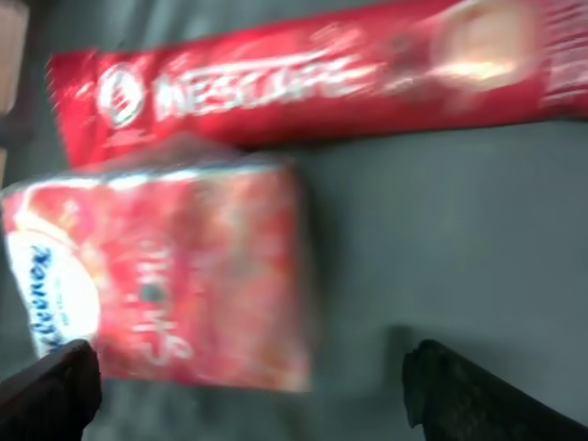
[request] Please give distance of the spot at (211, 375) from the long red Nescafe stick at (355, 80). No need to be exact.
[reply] My estimate is 75 mm.
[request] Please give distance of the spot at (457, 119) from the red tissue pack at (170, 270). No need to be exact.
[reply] My estimate is 72 mm.
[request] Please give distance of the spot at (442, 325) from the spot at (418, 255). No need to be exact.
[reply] My estimate is 20 mm.
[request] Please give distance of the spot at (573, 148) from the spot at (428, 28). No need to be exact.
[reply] My estimate is 44 mm.
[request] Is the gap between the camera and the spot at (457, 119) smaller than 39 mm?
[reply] no
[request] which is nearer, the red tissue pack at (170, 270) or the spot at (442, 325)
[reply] The red tissue pack at (170, 270) is nearer.
